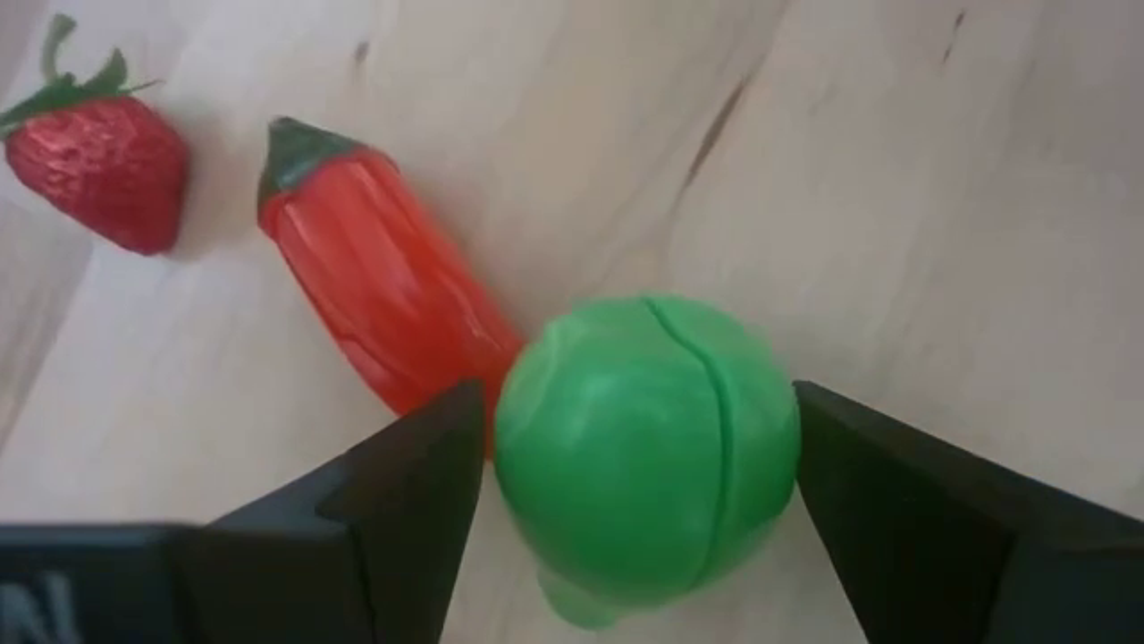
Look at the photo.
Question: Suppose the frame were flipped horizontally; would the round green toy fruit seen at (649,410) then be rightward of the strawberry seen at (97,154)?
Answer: No.

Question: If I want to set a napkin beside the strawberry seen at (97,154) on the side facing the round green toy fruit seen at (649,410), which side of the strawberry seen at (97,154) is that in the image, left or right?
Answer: Right.

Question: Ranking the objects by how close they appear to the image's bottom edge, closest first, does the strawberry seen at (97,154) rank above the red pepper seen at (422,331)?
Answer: No.

